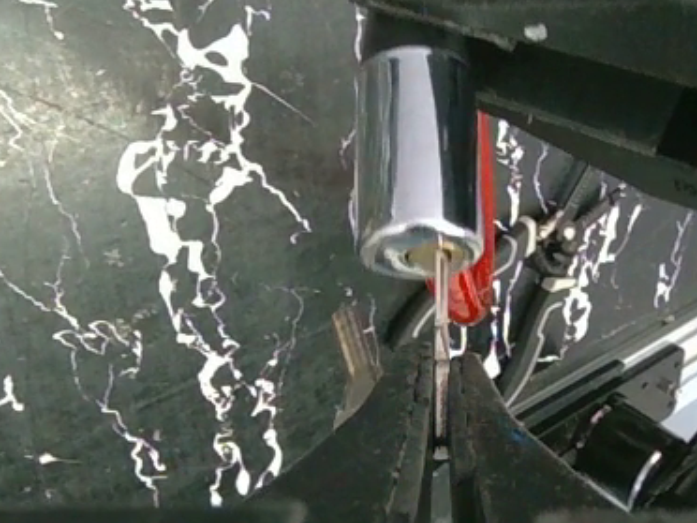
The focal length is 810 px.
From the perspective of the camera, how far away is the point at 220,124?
0.323 metres

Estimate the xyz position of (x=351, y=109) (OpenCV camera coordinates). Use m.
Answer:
(0.002, -0.066, 0.355)

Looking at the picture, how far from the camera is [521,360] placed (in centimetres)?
48.7

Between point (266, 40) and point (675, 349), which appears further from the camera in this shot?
point (675, 349)

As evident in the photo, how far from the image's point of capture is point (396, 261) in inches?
6.08

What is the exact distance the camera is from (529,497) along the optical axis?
7.9cm

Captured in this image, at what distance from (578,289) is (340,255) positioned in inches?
7.66

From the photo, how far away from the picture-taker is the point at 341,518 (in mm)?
75

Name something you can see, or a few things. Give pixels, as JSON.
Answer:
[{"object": "thin silver key", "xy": [441, 315]}]

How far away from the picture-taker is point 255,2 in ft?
1.022

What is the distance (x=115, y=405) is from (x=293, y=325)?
3.33 inches

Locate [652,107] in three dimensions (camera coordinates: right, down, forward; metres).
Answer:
(0.062, -0.031, 0.158)

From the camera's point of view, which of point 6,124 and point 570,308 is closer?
point 6,124

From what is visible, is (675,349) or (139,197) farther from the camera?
(675,349)

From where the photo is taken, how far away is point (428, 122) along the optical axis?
0.501 feet

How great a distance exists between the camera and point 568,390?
21.54 inches

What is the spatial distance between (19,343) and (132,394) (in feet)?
0.175

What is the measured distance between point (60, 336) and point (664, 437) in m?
0.398
